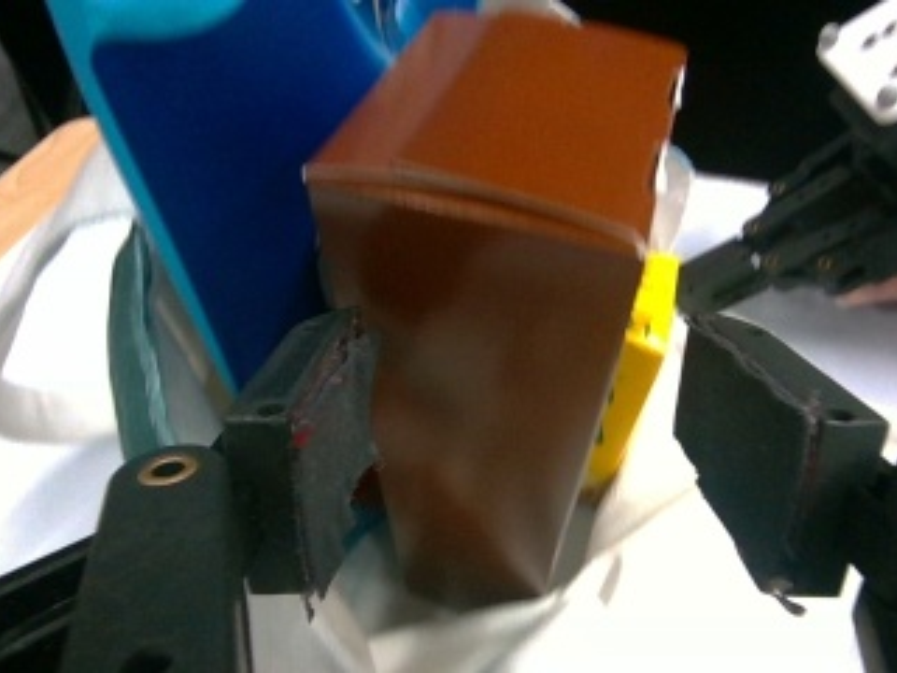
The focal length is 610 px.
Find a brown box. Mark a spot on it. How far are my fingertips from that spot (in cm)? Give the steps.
Where the fingertips would meet: at (495, 310), depth: about 10.8 cm
Brown box: at (483, 172), depth: about 9.9 cm
Ahead = object depth - fingertip depth = 9.9 - 10.8 = -0.9 cm
Right of the fingertips: about -0.2 cm
Down from the fingertips: about -2.2 cm
Total distance = sqrt(ahead^2 + right^2 + down^2) = sqrt((-0.9)^2 + (-0.2)^2 + (-2.2)^2) = 2.4 cm
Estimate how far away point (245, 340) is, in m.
0.113
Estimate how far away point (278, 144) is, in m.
0.107
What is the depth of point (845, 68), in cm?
22.7
